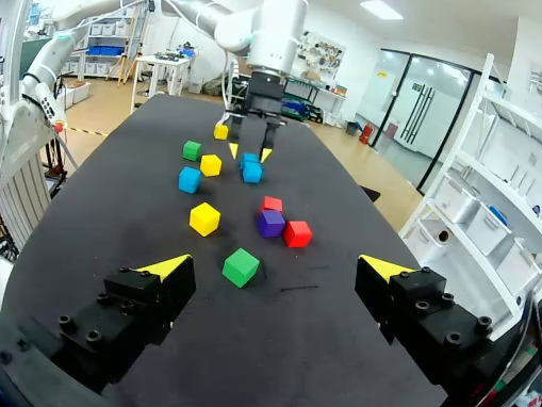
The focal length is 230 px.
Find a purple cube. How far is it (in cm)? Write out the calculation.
Pixel: (271, 220)
Opposite edges: (271, 210), (271, 237)
Size in pixels = 237 - 210 = 27 px
True size ≈ 4.1 cm
Depth = focal length · true size / size in pixels = 230 · 4.1 / 27 = 34.9 cm
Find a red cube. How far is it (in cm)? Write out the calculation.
Pixel: (296, 230)
Opposite edges: (283, 234), (311, 234)
Size in pixels = 311 - 283 = 28 px
True size ≈ 4.2 cm
Depth = focal length · true size / size in pixels = 230 · 4.2 / 28 = 34.5 cm
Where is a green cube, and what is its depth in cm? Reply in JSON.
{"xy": [240, 267], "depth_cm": 23.7}
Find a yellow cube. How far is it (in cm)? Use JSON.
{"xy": [204, 218], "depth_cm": 28.3}
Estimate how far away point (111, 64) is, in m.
3.115
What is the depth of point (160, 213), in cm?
29.7
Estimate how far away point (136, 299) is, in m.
0.058
